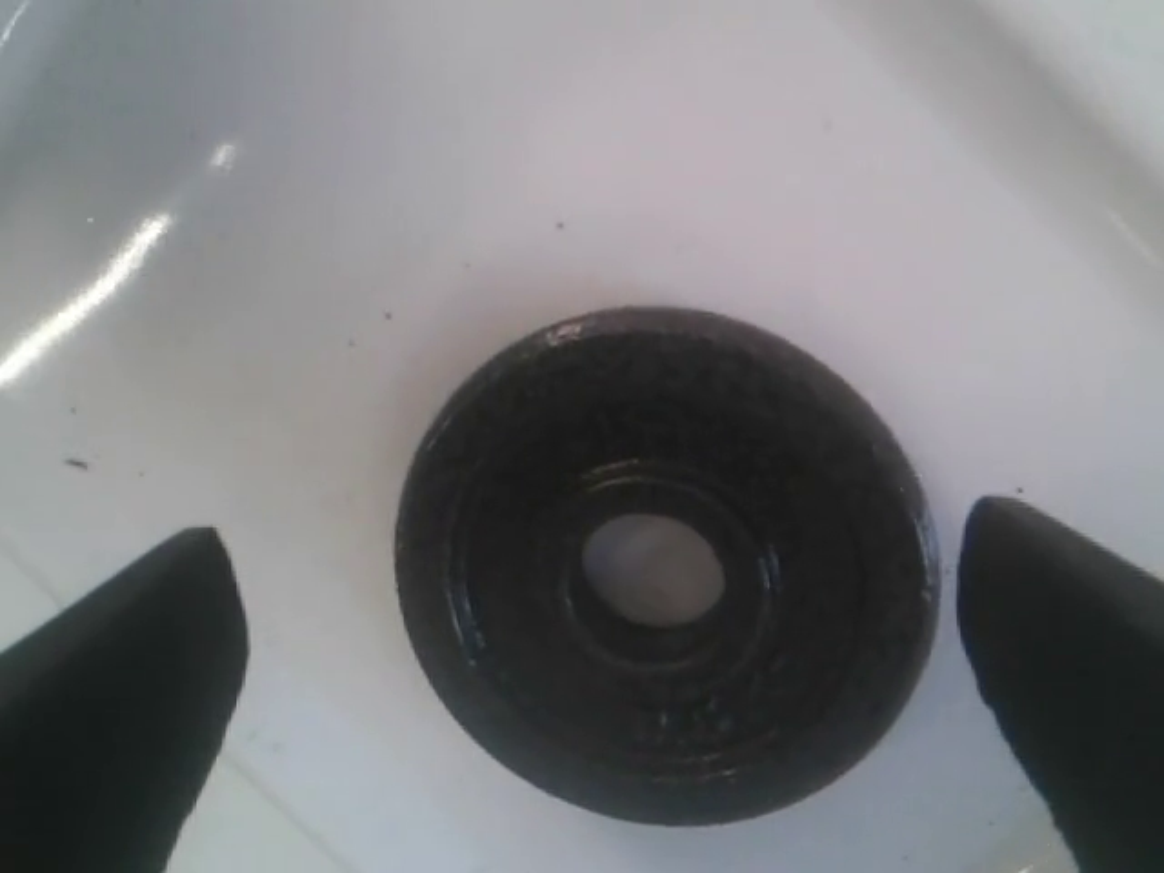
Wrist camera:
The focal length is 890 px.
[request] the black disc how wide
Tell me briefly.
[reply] It measures about 0.088 meters.
